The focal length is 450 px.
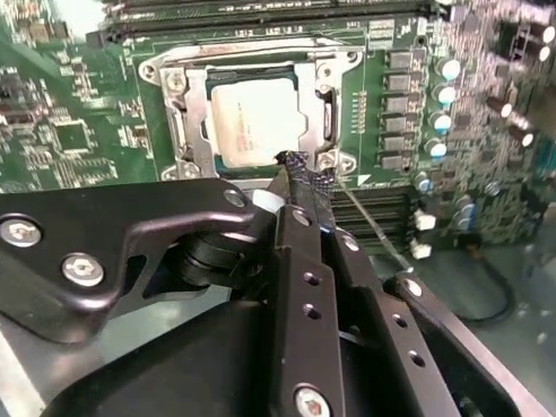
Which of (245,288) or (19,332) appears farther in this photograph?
(245,288)

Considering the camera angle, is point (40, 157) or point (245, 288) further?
point (40, 157)

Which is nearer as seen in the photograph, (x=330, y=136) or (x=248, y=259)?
(x=248, y=259)

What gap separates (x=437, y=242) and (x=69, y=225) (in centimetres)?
23.5

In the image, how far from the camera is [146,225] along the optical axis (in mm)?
88

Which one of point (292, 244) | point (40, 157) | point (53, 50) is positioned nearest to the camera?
point (292, 244)

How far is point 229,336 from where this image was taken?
77 mm

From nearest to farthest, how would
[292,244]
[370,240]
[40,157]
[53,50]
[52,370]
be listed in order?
[52,370]
[292,244]
[53,50]
[40,157]
[370,240]

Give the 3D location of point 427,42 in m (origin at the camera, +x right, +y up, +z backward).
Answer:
(0.068, 0.076, -0.208)

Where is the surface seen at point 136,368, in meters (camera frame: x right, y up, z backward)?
(-0.020, -0.023, -0.063)

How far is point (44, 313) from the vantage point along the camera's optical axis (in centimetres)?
6.6

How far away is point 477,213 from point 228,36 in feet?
0.554

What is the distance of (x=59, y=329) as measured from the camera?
0.067m

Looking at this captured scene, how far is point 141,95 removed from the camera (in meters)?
0.213

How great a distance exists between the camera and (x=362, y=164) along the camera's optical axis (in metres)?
0.240

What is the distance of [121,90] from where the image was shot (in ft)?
0.693

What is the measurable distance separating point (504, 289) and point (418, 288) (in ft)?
0.490

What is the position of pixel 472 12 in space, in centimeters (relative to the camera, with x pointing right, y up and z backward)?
(8.6, 8.7, -20.2)

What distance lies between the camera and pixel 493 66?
8.49 inches

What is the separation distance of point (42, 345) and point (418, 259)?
23.6cm

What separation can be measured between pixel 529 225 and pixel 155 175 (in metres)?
0.215

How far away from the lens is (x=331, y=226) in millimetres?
130

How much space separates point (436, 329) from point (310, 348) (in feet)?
0.148
